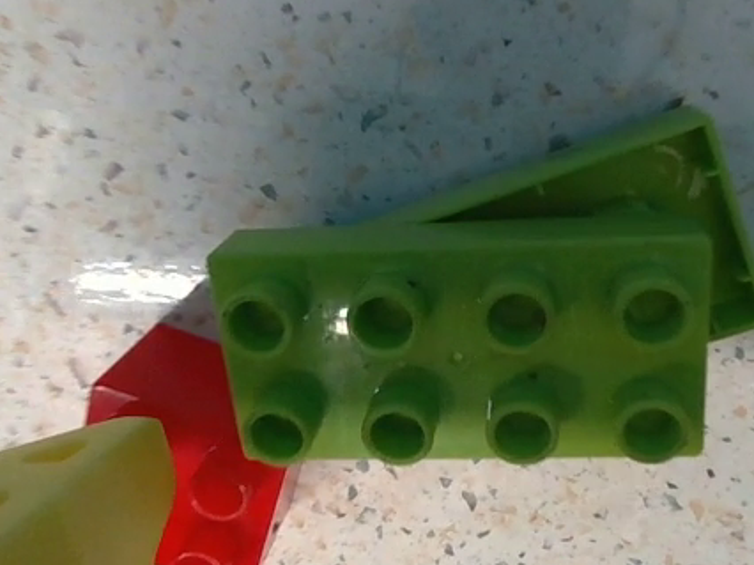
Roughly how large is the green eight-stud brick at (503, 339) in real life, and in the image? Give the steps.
Physical span ~ 6.2 cm
Edges: (221, 343), (707, 337)
Apparent span = sqrt((707 - 221)**2 + (343 - 337)**2) = 486 px
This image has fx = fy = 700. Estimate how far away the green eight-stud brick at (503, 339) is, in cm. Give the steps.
Distance = focal length * physical span / apparent span = 700 * 6.2 / 486 = 8.9 cm
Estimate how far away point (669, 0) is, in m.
0.098
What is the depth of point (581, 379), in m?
0.090
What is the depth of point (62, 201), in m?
0.114
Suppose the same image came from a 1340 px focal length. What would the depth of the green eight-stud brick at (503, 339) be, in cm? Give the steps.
Distance = focal length * physical span / apparent span = 1340 * 6.2 / 486 = 17.1 cm
